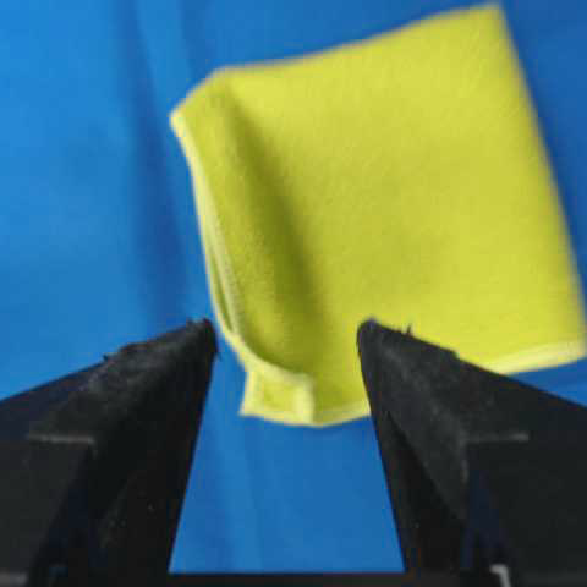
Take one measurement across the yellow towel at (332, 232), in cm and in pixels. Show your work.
True span ~ 14.3 cm
Edge pixels: (207, 264), (551, 177)
Apparent span = sqrt((551 - 207)**2 + (264 - 177)**2) = 355 px
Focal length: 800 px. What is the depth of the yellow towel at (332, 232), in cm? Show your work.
Depth = focal length * true span / apparent span = 800 * 14.3 / 355 = 32.2 cm
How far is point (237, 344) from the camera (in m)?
0.31
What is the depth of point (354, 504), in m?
0.31
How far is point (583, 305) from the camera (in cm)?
31.8
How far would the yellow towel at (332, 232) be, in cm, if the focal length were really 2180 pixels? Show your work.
Depth = focal length * true span / apparent span = 2180 * 14.3 / 355 = 87.8 cm
